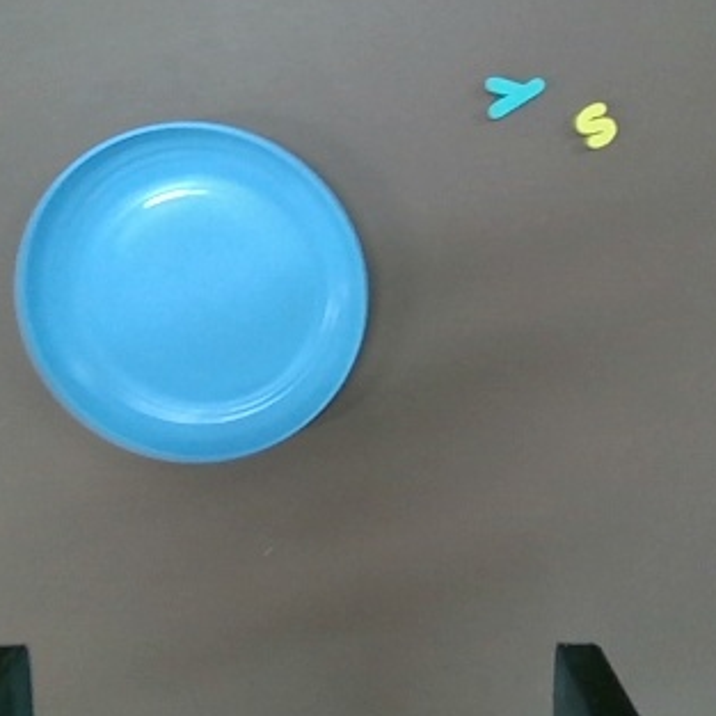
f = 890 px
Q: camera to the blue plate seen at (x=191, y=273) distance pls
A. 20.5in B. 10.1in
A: A
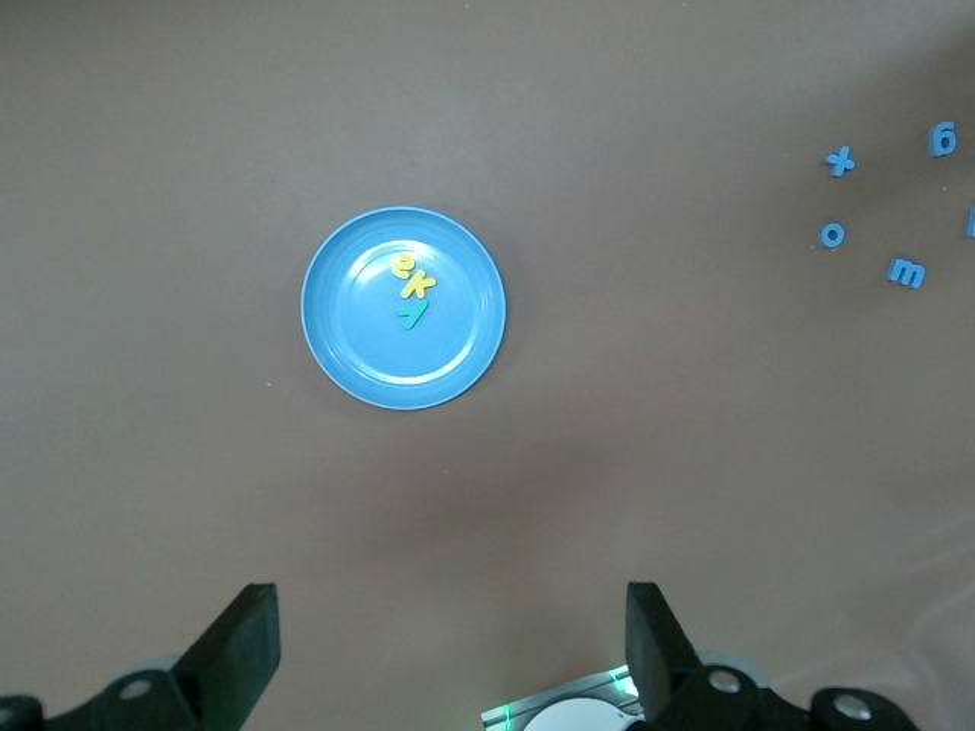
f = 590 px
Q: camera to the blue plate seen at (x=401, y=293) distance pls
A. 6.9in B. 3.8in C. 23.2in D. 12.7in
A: C
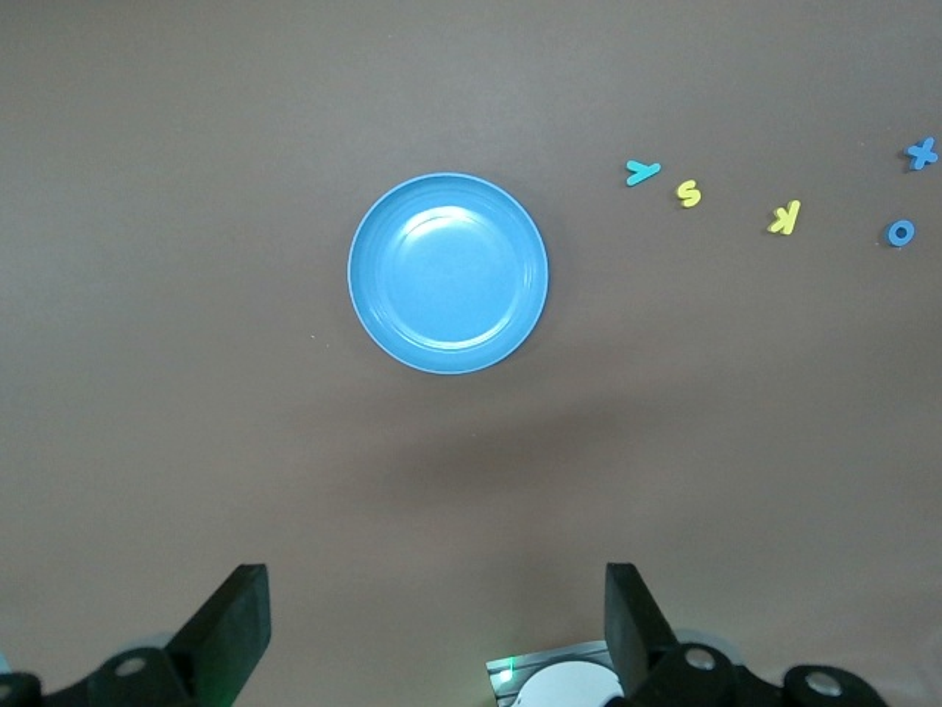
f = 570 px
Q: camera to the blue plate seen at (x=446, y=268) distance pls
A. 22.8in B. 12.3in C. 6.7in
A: A
